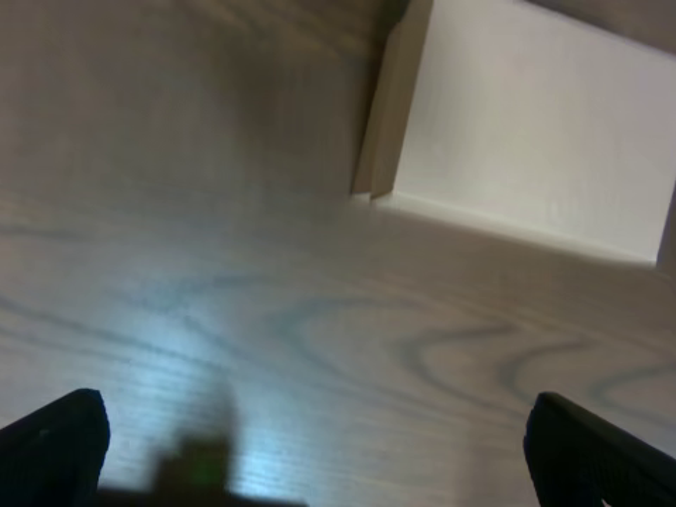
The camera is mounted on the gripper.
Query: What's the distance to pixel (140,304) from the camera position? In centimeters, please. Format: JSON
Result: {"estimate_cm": 34.2}
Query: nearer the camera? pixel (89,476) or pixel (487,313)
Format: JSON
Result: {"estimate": "pixel (89,476)"}
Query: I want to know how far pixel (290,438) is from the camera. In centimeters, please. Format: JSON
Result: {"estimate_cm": 37.8}
